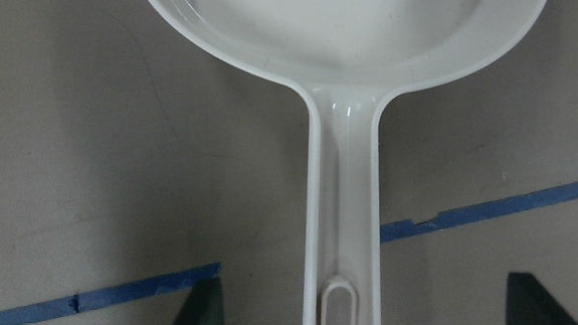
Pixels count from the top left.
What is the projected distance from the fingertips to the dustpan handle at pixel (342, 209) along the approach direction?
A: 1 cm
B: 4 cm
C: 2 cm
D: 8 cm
B
